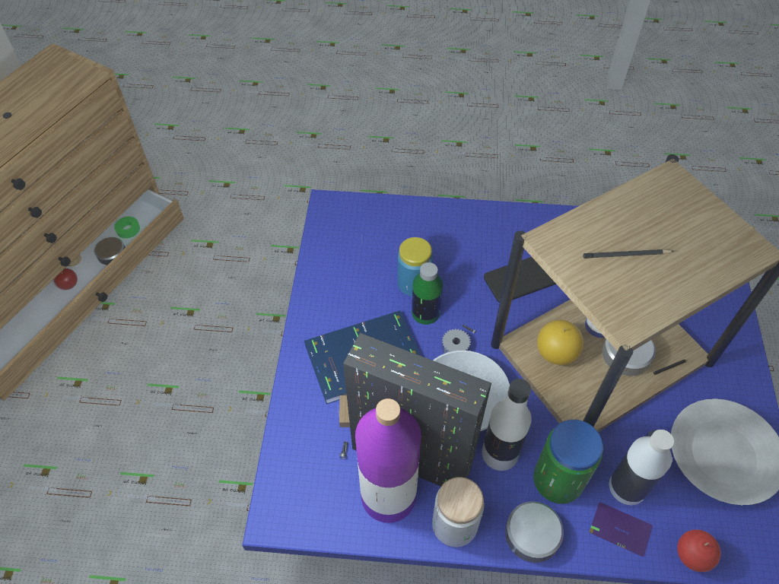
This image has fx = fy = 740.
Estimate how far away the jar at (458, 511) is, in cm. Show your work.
Real size ≈ 6.6 cm
Opposite edges: (434, 508), (481, 515)
Apparent size = sqrt((481 - 434)^2 + (515 - 508)^2) = 48 px
Depth = focal length * real size / apparent size = 740 * 6.6 / 48 = 101.8 cm
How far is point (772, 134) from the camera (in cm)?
251.9
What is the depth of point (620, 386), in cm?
127.3
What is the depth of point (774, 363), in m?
2.01
